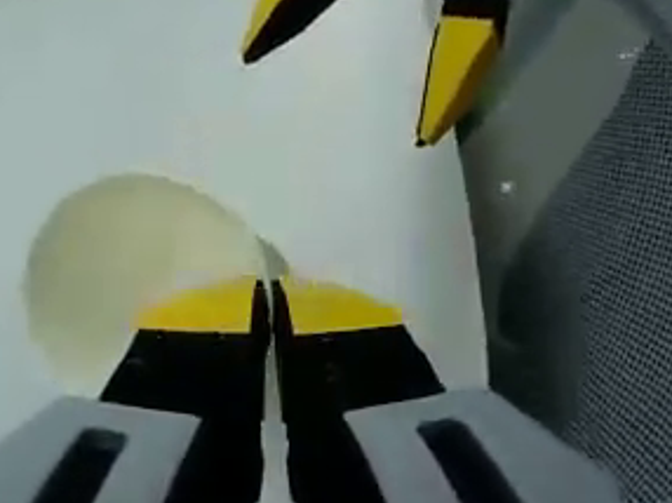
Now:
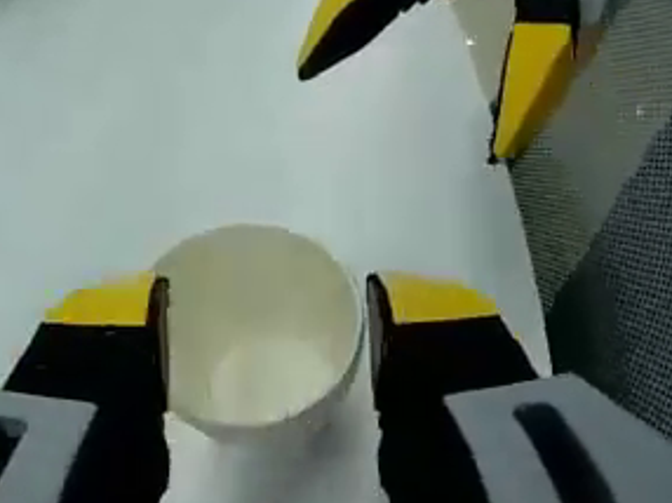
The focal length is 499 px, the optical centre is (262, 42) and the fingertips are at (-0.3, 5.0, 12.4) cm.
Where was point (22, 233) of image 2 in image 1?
[15, 214]
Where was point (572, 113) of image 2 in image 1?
[520, 89]
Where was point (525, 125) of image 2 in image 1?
[448, 113]
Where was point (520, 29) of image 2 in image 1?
[446, 22]
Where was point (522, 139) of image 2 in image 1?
[446, 125]
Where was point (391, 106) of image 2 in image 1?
[348, 80]
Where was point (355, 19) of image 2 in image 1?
[295, 6]
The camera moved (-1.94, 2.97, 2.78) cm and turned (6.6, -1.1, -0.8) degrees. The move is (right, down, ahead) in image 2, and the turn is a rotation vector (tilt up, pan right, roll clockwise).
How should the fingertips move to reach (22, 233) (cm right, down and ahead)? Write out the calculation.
In image 1: (15, 214)
Lens distortion: too large to triangulate
Depth by eye ≈ 31.0 cm
Right of the camera ≈ -17.3 cm
Down from the camera ≈ 13.8 cm
From the fingertips = (right, down, depth) - fingertips = (-17.3, 13.8, 31.0) - (-0.3, 5.0, 12.4) = (-17.0, 8.8, 18.6) cm
Would the fingertips close on that exact spot? no
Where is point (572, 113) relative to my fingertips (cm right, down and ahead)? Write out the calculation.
In image 1: (520, 89)
Lens distortion: too large to triangulate
Depth by eye ≈ 29.0 cm
Right of the camera ≈ 21.1 cm
Down from the camera ≈ 4.9 cm
From the fingertips = (right, down, depth) - fingertips = (21.1, 4.9, 29.0) - (-0.3, 5.0, 12.4) = (21.4, -0.1, 16.6) cm
Would the fingertips close on that exact spot? no
